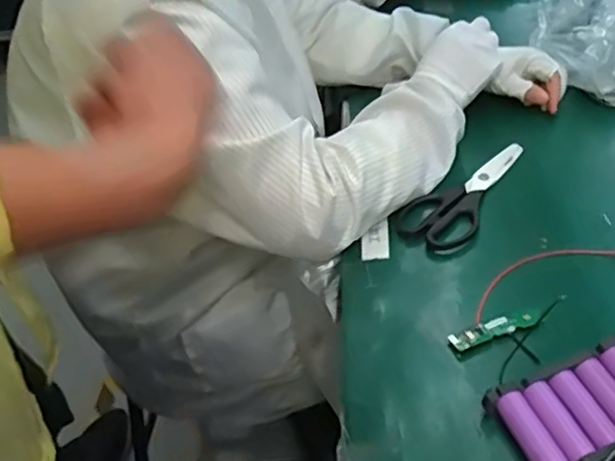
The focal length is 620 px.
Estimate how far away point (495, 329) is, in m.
0.503
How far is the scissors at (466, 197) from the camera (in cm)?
64.9
